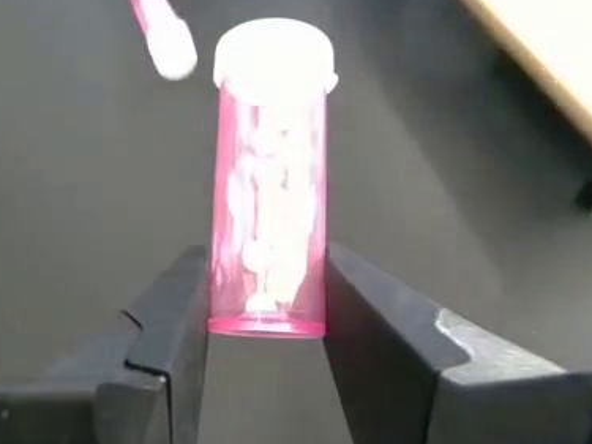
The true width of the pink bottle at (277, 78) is 21 millimeters.
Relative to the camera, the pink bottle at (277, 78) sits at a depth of 104 millimeters.
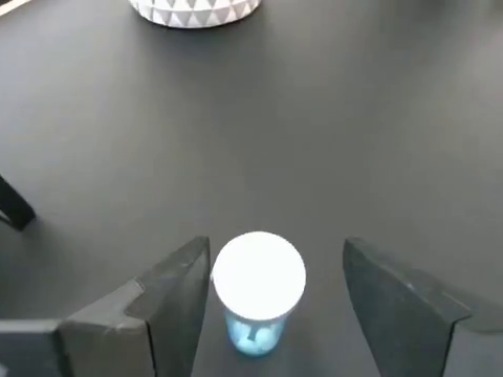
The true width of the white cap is 28 millimeters.
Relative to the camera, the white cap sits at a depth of 102 millimeters.
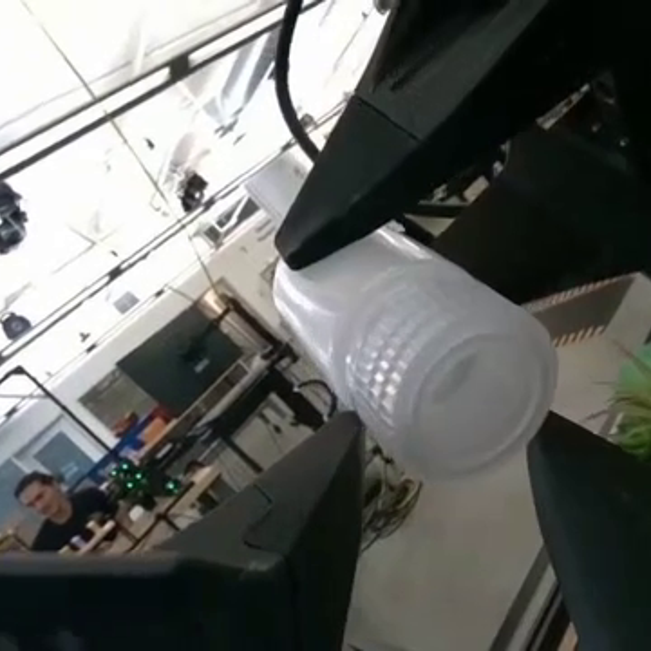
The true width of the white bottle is 31 millimeters.
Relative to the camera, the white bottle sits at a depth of 91 millimeters.
